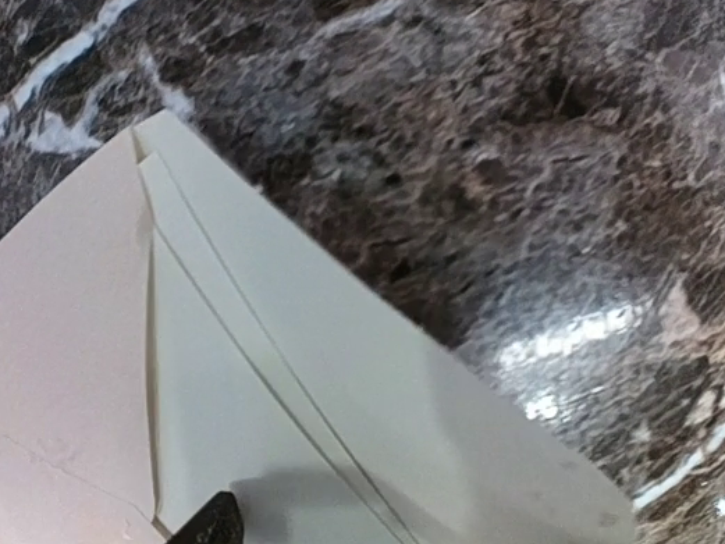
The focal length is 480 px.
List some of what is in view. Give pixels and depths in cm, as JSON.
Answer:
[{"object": "envelope", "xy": [112, 344], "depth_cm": 9.0}]

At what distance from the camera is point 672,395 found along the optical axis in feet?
0.319

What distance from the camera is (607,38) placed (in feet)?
0.278

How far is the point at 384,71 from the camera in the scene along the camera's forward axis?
8.5 centimetres

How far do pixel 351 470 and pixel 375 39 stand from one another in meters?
0.086

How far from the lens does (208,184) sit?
87mm

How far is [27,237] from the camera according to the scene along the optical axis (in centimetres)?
8.7

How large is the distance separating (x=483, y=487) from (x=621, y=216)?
0.214 ft

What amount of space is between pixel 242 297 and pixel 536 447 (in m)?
0.070

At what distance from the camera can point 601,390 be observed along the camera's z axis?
9.6 cm

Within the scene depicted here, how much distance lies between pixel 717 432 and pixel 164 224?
145 mm

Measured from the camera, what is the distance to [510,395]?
0.312 ft

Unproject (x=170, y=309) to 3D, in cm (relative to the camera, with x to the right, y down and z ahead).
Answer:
(-3.8, 0.7, 8.9)

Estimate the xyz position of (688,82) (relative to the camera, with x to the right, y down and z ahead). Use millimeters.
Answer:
(75, -44, 86)

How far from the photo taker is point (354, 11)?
3.28 inches
